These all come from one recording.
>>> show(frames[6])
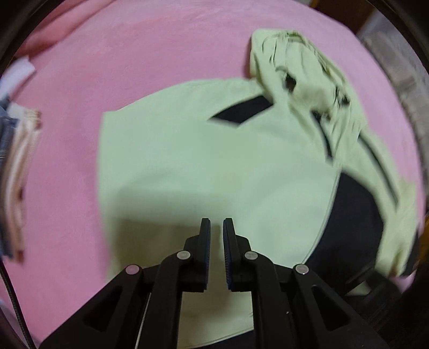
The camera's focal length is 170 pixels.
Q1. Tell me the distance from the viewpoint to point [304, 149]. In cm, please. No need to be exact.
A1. Roughly 19 cm.

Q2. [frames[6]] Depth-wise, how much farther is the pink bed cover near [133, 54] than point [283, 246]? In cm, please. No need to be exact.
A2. Roughly 5 cm.

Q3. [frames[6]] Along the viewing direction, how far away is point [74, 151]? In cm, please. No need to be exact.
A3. Roughly 17 cm.

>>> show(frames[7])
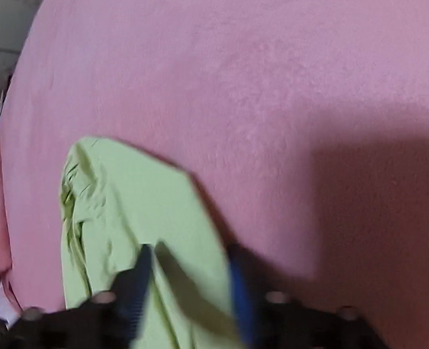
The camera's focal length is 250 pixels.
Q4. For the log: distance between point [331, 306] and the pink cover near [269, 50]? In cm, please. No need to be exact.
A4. Roughly 12 cm.

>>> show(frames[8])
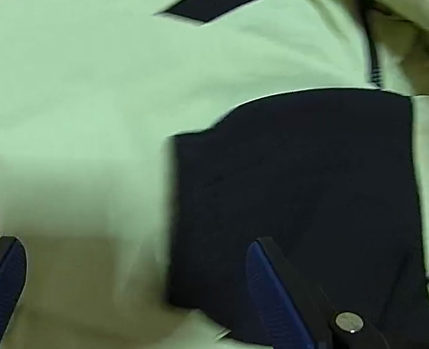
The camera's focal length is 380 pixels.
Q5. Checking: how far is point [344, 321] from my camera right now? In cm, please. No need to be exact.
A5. Roughly 7 cm.

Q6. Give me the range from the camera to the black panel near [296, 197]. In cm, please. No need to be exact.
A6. Roughly 26 cm.

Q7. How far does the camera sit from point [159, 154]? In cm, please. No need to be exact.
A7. Roughly 24 cm.

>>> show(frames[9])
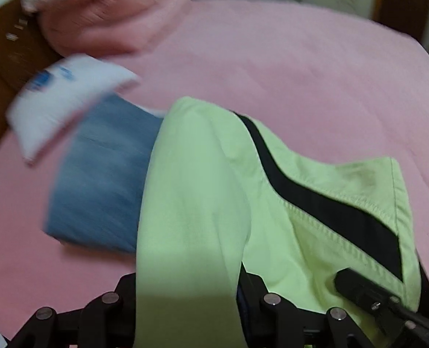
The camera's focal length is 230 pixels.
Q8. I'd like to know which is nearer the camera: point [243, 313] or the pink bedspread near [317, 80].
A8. Point [243, 313].

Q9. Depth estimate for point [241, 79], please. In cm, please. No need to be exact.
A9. Roughly 58 cm.

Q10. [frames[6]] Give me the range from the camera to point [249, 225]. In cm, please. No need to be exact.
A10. Roughly 17 cm.

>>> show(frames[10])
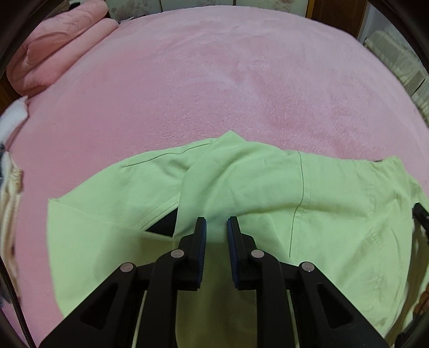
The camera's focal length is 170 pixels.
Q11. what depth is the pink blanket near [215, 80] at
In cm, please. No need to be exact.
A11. Roughly 16 cm.

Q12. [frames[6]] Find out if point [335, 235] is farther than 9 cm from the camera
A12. Yes.

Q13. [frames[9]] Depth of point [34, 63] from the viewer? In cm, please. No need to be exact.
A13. Roughly 68 cm.

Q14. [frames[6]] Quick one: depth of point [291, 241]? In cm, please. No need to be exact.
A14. Roughly 17 cm.

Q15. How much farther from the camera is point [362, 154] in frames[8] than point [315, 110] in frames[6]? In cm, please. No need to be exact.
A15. 6 cm.

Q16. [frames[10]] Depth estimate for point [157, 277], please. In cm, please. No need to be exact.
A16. Roughly 6 cm.

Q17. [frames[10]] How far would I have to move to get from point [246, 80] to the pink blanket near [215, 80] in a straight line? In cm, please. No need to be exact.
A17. Roughly 4 cm.

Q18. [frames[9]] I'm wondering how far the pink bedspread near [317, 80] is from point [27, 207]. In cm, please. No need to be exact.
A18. Roughly 84 cm.

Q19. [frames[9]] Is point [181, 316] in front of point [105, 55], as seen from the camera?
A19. Yes.

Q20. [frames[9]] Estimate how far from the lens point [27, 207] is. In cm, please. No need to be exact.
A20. Roughly 41 cm.

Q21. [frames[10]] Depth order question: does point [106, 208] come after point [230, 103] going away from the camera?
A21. No.

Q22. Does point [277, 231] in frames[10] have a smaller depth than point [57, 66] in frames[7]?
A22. Yes.

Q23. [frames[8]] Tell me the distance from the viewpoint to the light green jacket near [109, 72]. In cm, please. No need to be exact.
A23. Roughly 23 cm.

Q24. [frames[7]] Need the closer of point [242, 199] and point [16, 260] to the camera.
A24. Point [242, 199].

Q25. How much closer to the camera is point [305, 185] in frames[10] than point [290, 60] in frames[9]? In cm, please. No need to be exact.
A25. 52 cm.

